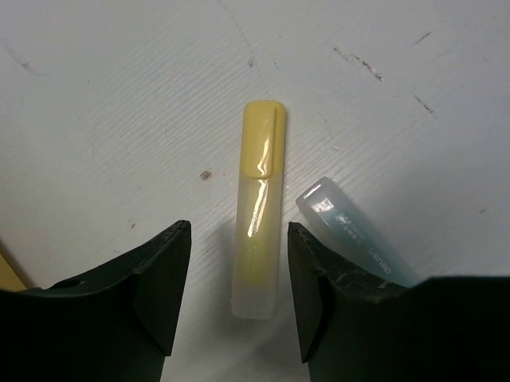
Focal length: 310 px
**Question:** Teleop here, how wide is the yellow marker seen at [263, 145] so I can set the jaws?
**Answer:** around 2.3 cm

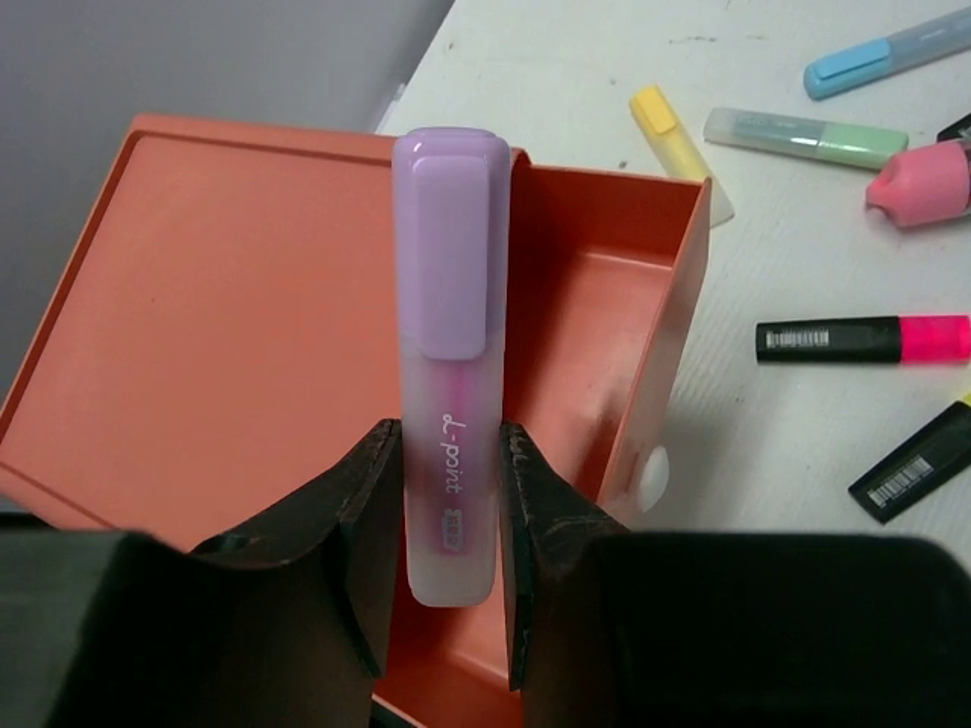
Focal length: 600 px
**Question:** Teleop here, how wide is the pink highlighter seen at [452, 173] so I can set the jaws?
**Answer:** around 2.2 cm

